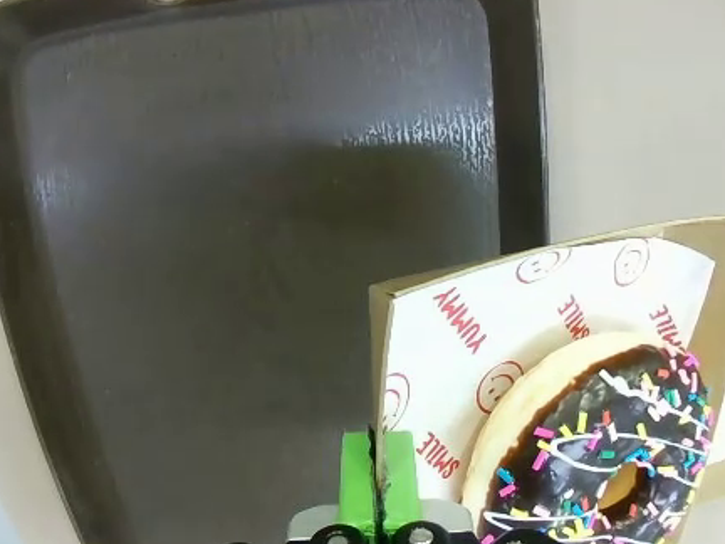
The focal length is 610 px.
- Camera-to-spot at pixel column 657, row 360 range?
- Approximately 5.6 in.
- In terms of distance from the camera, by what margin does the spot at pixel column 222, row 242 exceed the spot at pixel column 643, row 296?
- Approximately 6.3 in.
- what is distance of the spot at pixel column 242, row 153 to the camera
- Approximately 11.6 in.
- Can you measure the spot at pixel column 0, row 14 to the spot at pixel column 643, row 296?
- Approximately 11.9 in.
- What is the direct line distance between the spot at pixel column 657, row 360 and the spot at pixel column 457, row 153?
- Approximately 7.3 in.
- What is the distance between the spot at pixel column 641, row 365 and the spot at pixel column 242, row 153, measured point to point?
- Approximately 8.6 in.
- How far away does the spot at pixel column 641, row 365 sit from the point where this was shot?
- Approximately 5.5 in.
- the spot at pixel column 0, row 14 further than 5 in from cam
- Yes.
